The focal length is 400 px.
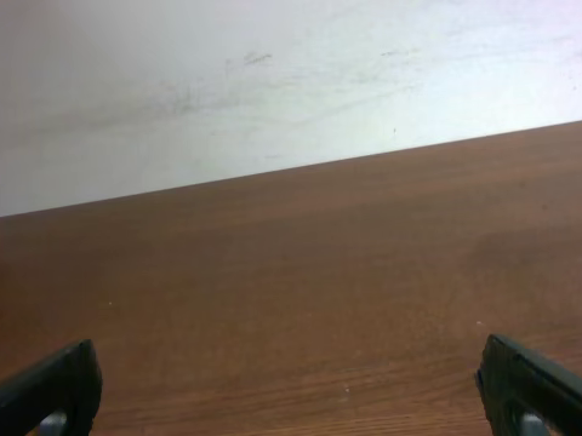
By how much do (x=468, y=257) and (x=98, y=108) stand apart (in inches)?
21.15

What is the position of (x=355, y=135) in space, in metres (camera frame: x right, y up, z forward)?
(0.100, 0.127, 0.604)

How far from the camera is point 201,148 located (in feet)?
2.009

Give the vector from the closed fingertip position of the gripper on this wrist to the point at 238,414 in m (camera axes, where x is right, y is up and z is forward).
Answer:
(-0.036, -0.103, 0.177)

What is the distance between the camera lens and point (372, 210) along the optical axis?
0.479 meters

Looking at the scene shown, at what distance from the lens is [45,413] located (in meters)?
0.075

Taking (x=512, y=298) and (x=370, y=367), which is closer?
(x=370, y=367)

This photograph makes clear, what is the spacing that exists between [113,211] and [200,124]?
0.631 feet

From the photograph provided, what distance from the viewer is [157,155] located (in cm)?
61.7

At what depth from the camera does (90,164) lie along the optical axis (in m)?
0.624

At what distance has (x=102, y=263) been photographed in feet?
1.591

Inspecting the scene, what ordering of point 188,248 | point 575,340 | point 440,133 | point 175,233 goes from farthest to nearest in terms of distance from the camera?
1. point 440,133
2. point 175,233
3. point 188,248
4. point 575,340

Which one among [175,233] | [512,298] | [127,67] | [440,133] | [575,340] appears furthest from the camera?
[440,133]

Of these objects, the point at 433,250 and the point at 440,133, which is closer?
the point at 433,250

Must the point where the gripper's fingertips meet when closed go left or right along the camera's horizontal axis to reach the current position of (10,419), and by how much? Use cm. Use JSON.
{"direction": "left", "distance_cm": 4.7}

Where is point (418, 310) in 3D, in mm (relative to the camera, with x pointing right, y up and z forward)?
(106, -77, 325)

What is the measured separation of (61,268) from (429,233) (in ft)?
1.454

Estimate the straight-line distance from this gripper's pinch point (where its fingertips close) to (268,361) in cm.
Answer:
22.8

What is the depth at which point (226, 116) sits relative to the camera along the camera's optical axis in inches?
23.19

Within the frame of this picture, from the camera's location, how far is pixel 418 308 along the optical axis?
0.328 m

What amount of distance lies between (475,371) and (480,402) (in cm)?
2.4

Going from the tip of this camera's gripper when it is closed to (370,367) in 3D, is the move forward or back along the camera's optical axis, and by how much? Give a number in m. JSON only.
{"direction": "forward", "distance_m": 0.190}

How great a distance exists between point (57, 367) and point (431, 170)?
528 millimetres

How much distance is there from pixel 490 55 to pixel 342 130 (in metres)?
0.229

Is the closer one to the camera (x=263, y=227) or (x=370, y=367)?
(x=370, y=367)

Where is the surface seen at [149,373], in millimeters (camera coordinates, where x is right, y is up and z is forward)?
(-115, -127, 320)

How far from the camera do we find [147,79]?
22.12 inches
